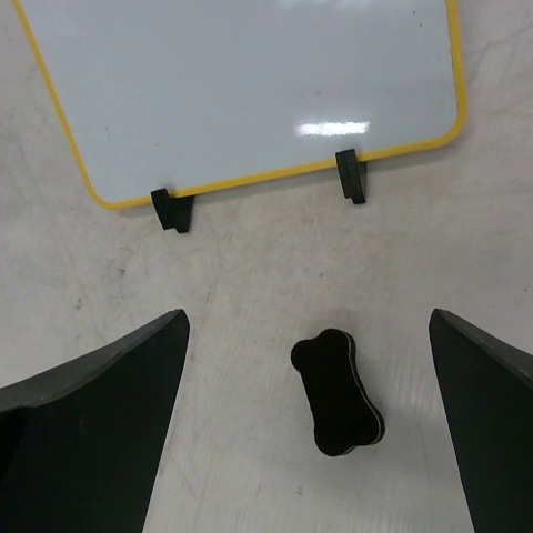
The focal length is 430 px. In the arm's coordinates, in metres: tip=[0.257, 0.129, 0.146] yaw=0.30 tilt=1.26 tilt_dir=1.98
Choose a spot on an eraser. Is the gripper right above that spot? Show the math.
Eraser: pixel (339, 393)
Where the gripper would land: (382, 374)
Error right in the picture ≈ -0.023 m
Error up in the picture ≈ -0.013 m
Picture right, in the arm's axes = (cos(yaw), sin(yaw)) = (cos(0.30), sin(0.30)) = (0.955, 0.296)
Picture up, in the arm's axes = (-sin(yaw), cos(yaw)) = (-0.296, 0.955)
Move = error right * picture right + error up * picture up = -0.023 * (0.955, 0.296) + (-0.013) * (-0.296, 0.955) = (-0.018, -0.019) m
New position = tip + move = (0.257, 0.129) + (-0.018, -0.019) = (0.239, 0.110) m
Distance to move = sqrt((-0.018)^2 + (-0.019)^2) = 0.026 m
Lined up (within 0.02 m)? 0.026 >= 0.02, so no
